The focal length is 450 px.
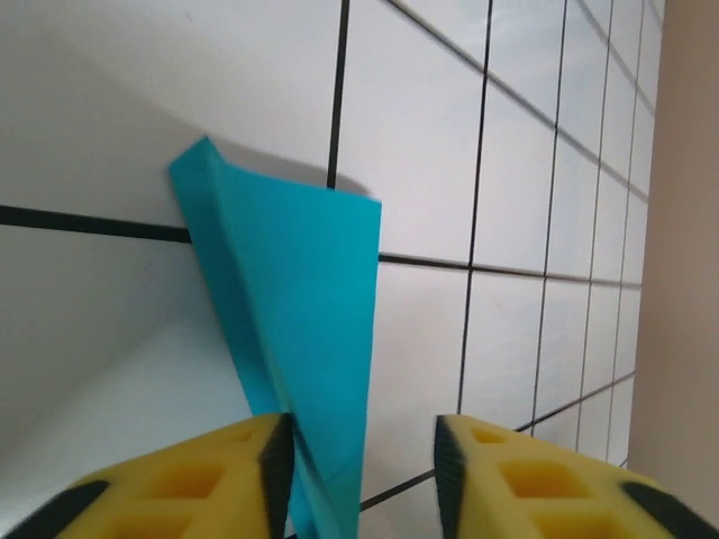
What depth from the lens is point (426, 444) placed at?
0.209 meters

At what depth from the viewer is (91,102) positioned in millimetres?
101

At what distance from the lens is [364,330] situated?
168mm

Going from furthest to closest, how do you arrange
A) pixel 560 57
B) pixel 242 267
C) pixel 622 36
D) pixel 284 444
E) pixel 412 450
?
pixel 622 36
pixel 560 57
pixel 412 450
pixel 242 267
pixel 284 444

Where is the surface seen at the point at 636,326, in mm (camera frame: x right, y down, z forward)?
(323, 63, 509)

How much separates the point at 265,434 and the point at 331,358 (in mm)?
76

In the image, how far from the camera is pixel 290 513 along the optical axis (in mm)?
149

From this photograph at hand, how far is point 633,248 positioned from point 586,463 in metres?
0.486

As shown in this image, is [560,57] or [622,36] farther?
[622,36]

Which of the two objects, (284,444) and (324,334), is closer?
(284,444)

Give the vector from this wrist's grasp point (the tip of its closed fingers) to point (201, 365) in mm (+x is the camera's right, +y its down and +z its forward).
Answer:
(-45, -8, 31)

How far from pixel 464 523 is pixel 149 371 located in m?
0.084

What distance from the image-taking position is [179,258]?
11.8cm

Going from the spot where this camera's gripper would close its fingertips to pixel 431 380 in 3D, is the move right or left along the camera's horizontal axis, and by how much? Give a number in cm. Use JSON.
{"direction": "right", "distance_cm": 3.4}

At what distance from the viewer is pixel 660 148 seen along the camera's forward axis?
0.553 metres

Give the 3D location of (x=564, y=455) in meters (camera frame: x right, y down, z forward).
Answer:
(0.033, 0.030, 0.071)

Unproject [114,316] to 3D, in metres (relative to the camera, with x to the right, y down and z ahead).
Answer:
(-0.059, 0.011, 0.107)

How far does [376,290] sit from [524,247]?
13.8 cm

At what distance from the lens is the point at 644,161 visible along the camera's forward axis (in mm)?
490

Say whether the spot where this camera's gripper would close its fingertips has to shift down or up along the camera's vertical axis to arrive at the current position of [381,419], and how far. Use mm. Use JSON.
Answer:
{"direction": "down", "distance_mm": 27}

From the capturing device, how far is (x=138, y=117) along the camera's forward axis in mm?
108

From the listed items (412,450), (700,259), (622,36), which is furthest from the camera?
(700,259)

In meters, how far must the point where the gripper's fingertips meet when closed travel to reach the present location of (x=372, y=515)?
0.111

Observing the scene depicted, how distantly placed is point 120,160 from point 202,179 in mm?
19

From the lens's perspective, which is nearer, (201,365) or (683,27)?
(201,365)

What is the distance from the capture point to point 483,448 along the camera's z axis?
0.242 ft
